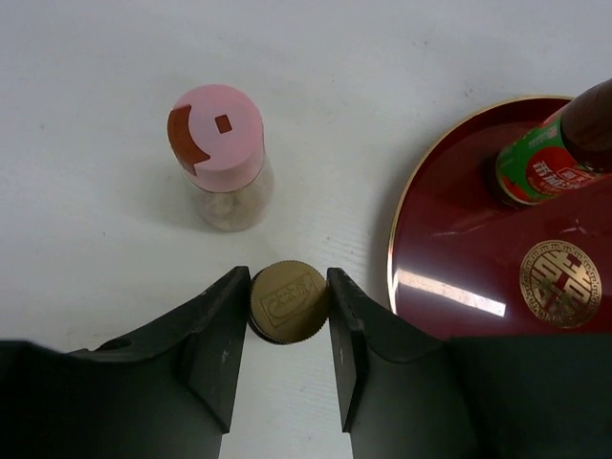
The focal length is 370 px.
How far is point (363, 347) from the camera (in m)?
0.073
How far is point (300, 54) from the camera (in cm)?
31.6
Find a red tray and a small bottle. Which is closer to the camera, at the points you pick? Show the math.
Red tray: at (481, 267), depth ≈ 29.0 cm
Small bottle: at (215, 126), depth ≈ 18.2 cm
Compare the depths: 18.2 < 29.0
Answer: small bottle
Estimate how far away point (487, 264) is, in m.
0.291
